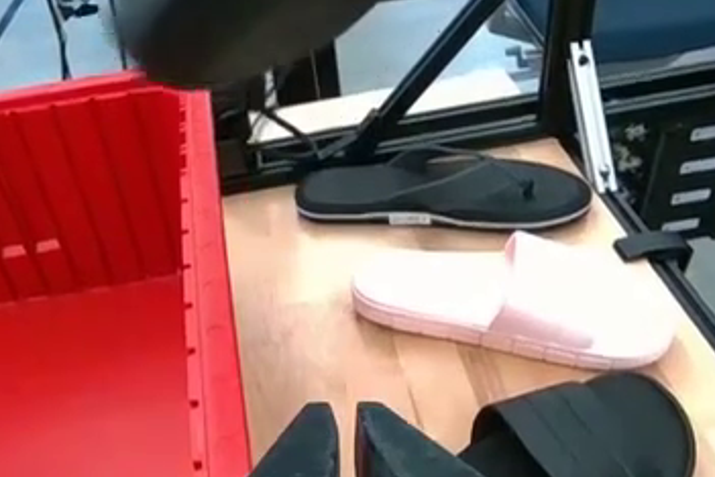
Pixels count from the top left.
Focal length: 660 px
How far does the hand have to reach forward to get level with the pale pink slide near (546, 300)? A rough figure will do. 37 centimetres from the fingertips.
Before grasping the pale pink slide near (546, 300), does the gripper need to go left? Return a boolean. False
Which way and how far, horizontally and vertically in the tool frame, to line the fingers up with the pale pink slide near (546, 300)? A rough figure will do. Shift 19 centimetres to the right and 11 centimetres down.
